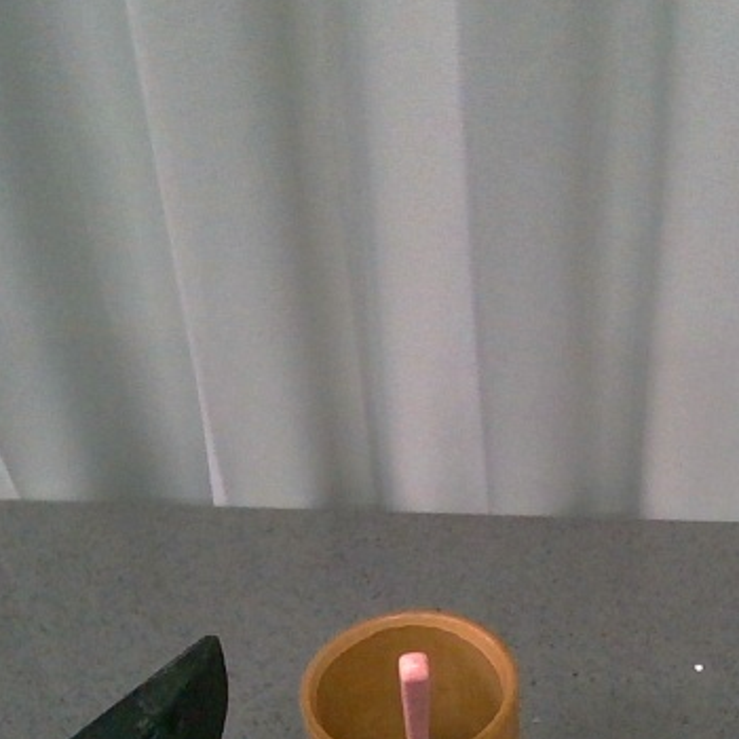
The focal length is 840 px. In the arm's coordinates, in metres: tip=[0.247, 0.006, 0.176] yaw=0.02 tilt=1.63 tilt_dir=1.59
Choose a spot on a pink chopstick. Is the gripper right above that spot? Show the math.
Pink chopstick: pixel (412, 668)
Going straight down, the gripper lands: below the picture
Gap right in the picture ≈ -0.028 m
Gap up in the picture ≈ 0.083 m
Picture right, in the arm's axes = (cos(yaw), sin(yaw)) = (cos(0.02), sin(0.02)) = (1.000, 0.020)
Picture up, in the arm's axes = (-sin(yaw), cos(yaw)) = (-0.020, 1.000)
Move = gap right × picture right + gap up × picture up = -0.028 × (1.000, 0.020) + 0.083 × (-0.020, 1.000) = (-0.030, 0.082) m
Target = tip + move = (0.247, 0.006) + (-0.030, 0.082) = (0.217, 0.088) m
Length of the move = √((-0.030)² + 0.082²) = 0.087 m
Lined up (within 0.02 m)? 0.087 ≥ 0.02, so no
